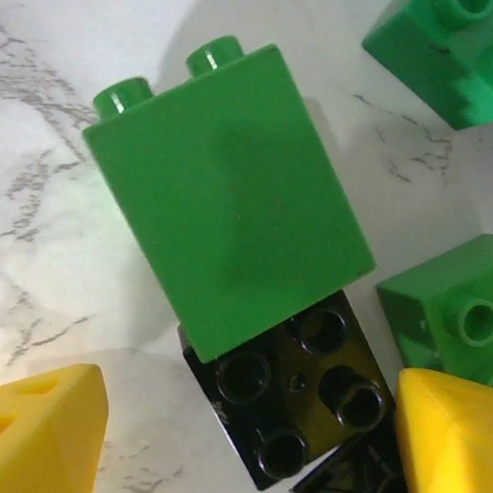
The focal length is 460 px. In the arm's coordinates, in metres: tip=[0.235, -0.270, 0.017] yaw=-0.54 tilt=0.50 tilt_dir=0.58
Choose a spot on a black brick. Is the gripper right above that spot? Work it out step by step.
Black brick: at (300, 395)
Where the gripper would land: (249, 389)
Error right in the picture ≈ 0.008 m
Error up in the picture ≈ 0.001 m
Picture right, in the arm's axes = (cos(yaw), sin(yaw)) = (cos(-0.54), sin(-0.54)) = (0.858, -0.514)
Picture up, in the arm's axes = (-sin(yaw), cos(yaw)) = (0.514, 0.858)
Move = error right · picture right + error up · picture up = 0.008 · (0.858, -0.514) + 0.001 · (0.514, 0.858) = (0.007, -0.003) m
Goal = tip + move = (0.235, -0.270) + (0.007, -0.003) = (0.242, -0.273) m
Distance to move = √(0.007² + (-0.003)²) = 0.008 m
Lined up (within 0.02 m)? 0.008 < 0.02, so yes
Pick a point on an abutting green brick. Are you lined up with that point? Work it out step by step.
Abutting green brick: at (229, 201)
Where the gripper would land: (249, 389)
Error right in the picture ≈ -0.010 m
Error up in the picture ≈ 0.037 m
Picture right, in the arm's axes = (cos(yaw), sin(yaw)) = (cos(-0.54), sin(-0.54)) = (0.858, -0.514)
Picture up, in the arm's axes = (-sin(yaw), cos(yaw)) = (0.514, 0.858)
Move = error right · picture right + error up · picture up = -0.010 · (0.858, -0.514) + 0.037 · (0.514, 0.858) = (0.010, 0.037) m
Goal = tip + move = (0.235, -0.270) + (0.010, 0.037) = (0.245, -0.233) m
Distance to move = √(0.010² + 0.037²) = 0.038 m
Lined up (within 0.02 m)? 0.038 ≥ 0.02, so no
